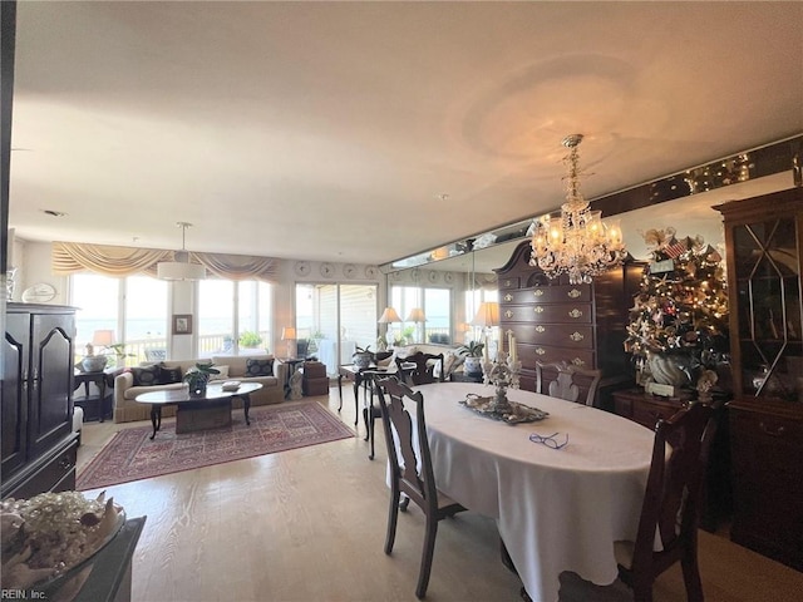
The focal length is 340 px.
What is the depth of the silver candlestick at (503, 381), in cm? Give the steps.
Opposite edges: (501, 351), (501, 414)
True size ~ 38.4 cm
Apparent size = 414 - 351 = 63 px
Distance from the camera = focal length * true size / apparent size = 340 * 38.4 / 63 = 207.2 cm
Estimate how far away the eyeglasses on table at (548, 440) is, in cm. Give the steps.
Opposite edges: (529, 440), (568, 440)
True size ~ 18.7 cm
Apparent size = 568 - 529 = 39 px
Distance from the camera = focal length * true size / apparent size = 340 * 18.7 / 39 = 163.0 cm
